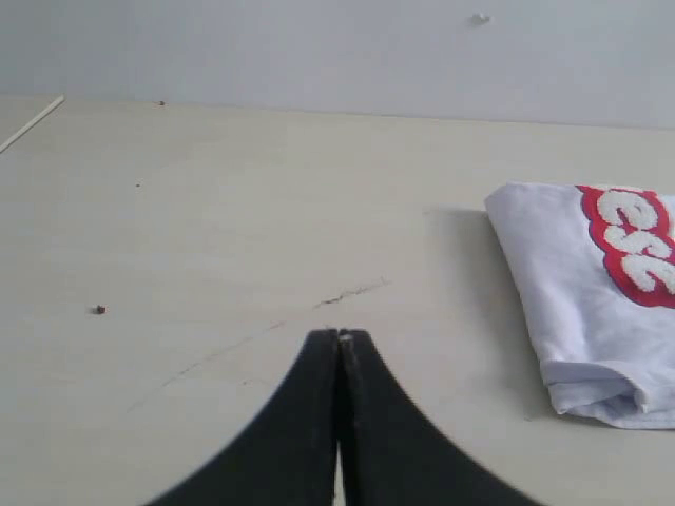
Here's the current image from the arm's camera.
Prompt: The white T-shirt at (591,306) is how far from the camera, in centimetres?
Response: That's 35.8 centimetres.

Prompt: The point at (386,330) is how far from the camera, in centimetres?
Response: That's 36.5 centimetres.

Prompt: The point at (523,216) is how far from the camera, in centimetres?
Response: That's 43.2 centimetres.

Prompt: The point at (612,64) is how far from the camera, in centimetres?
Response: That's 63.4 centimetres.

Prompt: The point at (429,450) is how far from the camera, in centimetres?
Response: That's 7.1 centimetres.

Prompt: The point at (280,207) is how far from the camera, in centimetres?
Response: That's 48.9 centimetres.

